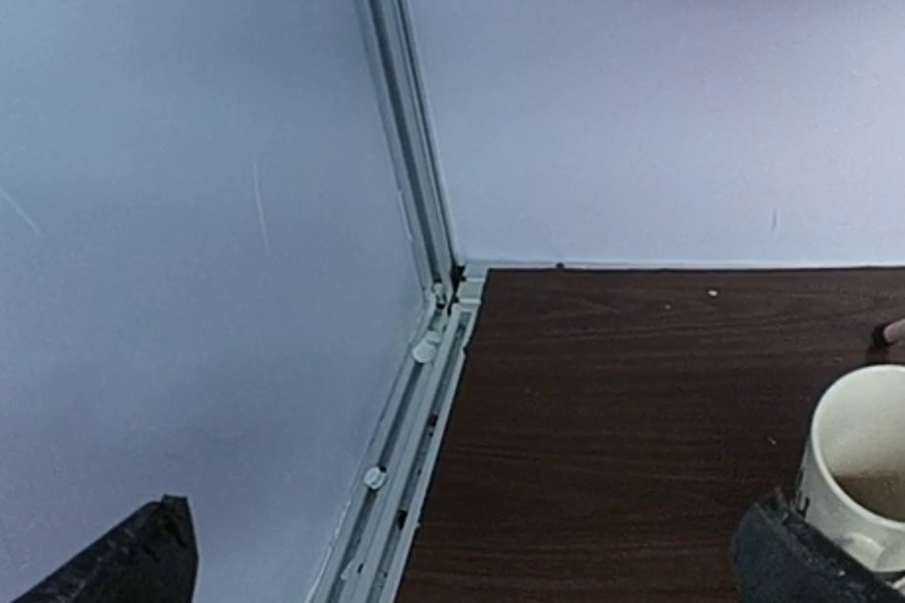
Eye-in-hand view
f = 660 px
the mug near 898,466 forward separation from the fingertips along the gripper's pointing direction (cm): 13.6
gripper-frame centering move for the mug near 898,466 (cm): right: 22.8, down: 15.3
